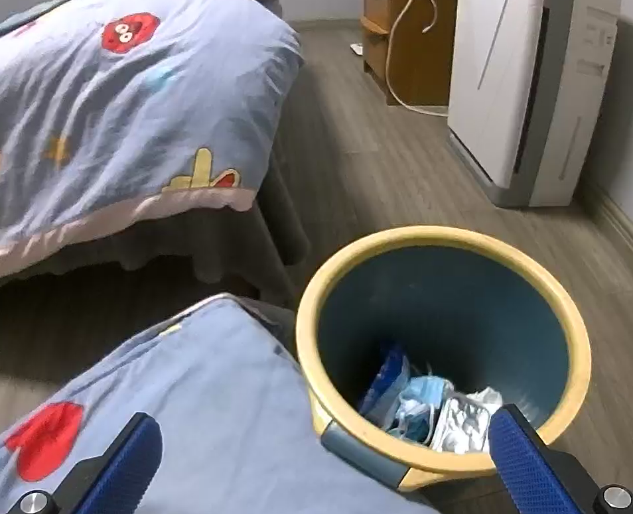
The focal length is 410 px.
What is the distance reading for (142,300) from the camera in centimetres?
72.4

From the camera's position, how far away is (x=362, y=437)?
0.836 ft

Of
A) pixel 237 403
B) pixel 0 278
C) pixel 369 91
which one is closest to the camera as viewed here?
pixel 237 403

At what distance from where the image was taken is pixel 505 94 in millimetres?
771

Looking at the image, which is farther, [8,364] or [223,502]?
[8,364]

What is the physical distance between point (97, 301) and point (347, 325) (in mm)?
564

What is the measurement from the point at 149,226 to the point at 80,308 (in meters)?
0.331

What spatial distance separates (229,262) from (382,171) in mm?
581

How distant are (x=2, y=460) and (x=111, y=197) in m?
0.292

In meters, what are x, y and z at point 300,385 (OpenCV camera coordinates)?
(-0.013, 0.104, 0.320)

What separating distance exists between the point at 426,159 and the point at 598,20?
23.80 inches

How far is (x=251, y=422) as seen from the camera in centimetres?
29.6

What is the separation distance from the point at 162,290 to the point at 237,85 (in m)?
0.485

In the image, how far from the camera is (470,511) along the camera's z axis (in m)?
0.420

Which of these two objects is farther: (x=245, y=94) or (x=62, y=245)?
(x=62, y=245)

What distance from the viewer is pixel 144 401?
31.2cm

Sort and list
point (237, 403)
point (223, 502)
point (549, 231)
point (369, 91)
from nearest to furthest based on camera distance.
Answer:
point (223, 502) → point (237, 403) → point (549, 231) → point (369, 91)

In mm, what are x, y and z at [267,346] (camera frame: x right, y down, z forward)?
(-44, 78, 352)

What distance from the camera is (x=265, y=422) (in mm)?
296

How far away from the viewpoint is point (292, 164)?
1070mm

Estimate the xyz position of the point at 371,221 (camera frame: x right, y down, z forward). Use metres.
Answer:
(0.117, -0.076, 0.865)

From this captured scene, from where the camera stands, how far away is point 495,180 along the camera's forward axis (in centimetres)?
88.2

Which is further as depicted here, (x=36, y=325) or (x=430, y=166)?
(x=430, y=166)
